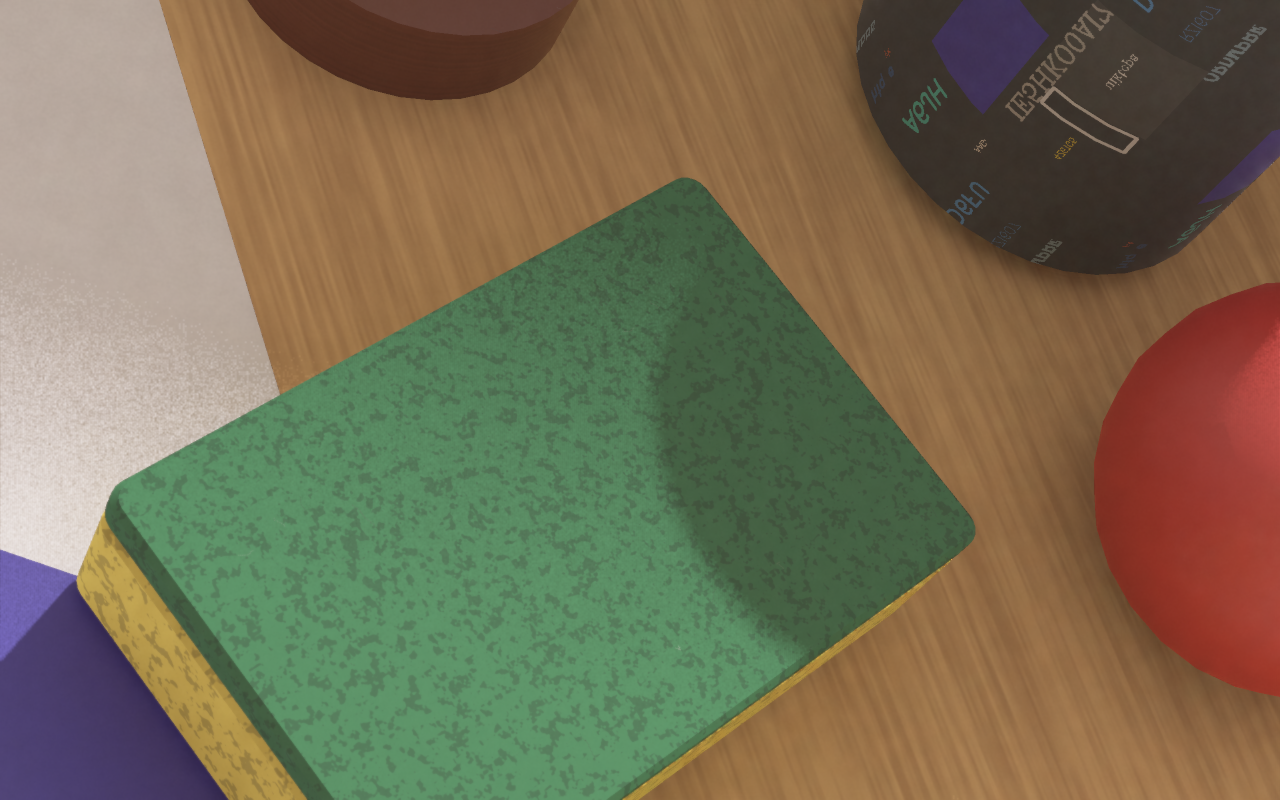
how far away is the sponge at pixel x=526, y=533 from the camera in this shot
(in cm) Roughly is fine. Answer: It's 35cm away.
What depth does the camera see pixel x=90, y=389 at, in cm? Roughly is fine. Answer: 37cm or so.
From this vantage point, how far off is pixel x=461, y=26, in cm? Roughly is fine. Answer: It's about 40cm away.
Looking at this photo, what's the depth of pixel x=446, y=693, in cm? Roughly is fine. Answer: Estimated at 34cm.
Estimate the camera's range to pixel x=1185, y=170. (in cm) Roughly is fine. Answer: That's 42cm.
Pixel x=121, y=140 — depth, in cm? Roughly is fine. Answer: Roughly 39cm from the viewpoint.
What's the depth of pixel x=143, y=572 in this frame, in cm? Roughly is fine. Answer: It's about 33cm away.
